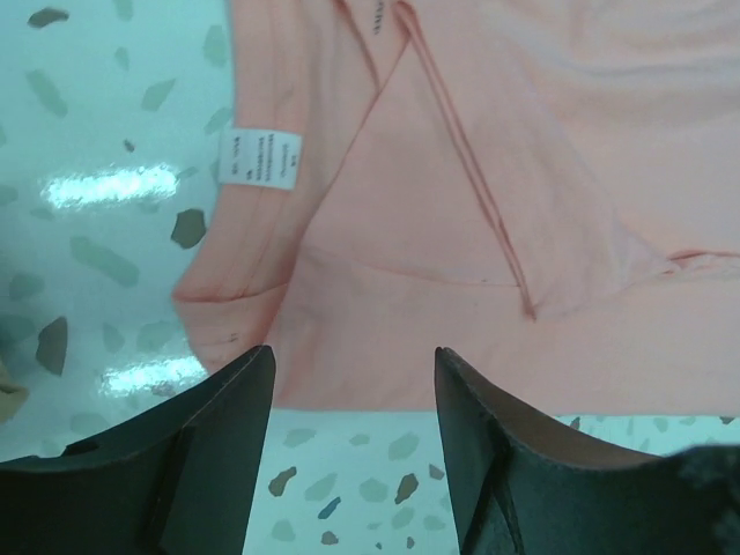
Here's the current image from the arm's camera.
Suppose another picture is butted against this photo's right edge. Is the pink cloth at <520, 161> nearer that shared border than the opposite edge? Yes
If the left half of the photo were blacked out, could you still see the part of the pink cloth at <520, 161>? Yes
